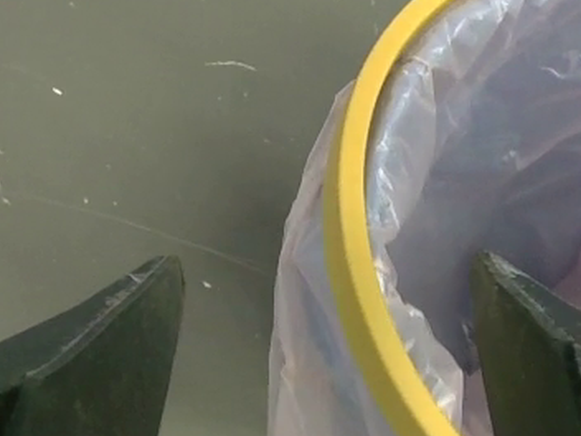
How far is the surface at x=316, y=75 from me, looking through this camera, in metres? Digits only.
0.535
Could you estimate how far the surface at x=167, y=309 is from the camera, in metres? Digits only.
0.138
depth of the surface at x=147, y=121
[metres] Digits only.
0.499
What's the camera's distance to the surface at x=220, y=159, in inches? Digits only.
19.7
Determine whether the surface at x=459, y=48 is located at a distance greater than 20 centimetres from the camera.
Yes.
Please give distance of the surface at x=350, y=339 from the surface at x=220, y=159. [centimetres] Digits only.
32.0
